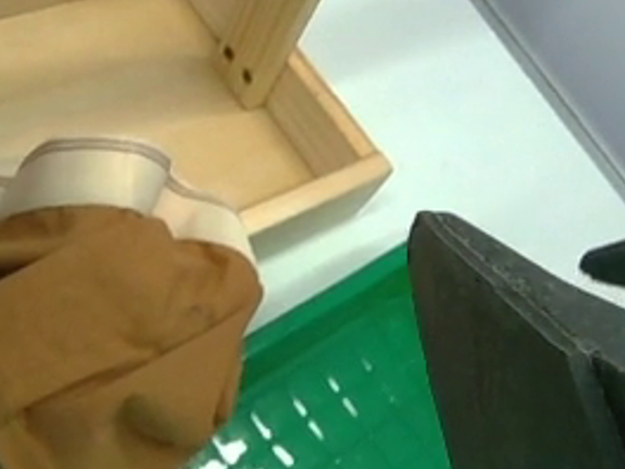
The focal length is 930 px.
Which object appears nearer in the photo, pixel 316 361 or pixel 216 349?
pixel 216 349

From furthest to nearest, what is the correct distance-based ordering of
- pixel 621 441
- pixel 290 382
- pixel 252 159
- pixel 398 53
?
pixel 398 53 > pixel 252 159 > pixel 290 382 > pixel 621 441

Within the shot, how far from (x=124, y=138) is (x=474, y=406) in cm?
32.9

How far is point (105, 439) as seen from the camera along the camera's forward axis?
1.267 feet

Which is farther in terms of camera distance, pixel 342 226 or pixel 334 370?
pixel 342 226

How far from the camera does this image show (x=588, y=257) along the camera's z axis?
37.4 centimetres

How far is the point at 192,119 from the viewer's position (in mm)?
604

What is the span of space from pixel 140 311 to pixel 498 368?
31.2 centimetres

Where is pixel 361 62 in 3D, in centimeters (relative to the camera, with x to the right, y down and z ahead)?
(3.7, -13.3, 71.3)

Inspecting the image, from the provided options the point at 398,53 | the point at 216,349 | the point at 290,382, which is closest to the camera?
the point at 216,349

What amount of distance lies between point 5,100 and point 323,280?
0.226 meters

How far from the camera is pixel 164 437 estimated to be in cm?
40.2

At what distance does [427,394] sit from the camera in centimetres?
57.3

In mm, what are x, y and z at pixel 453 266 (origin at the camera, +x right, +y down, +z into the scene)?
(19, 4, 134)

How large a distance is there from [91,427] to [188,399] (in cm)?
4.3

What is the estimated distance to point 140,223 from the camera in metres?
0.424

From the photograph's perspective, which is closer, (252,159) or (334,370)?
(334,370)

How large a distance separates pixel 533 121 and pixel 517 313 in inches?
26.64

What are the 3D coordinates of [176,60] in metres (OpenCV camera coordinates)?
(-0.094, -0.120, 0.626)

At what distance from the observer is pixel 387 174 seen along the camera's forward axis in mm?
589

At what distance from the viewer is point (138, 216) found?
0.425 m

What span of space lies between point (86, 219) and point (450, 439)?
30.0cm

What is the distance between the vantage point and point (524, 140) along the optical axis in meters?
0.742
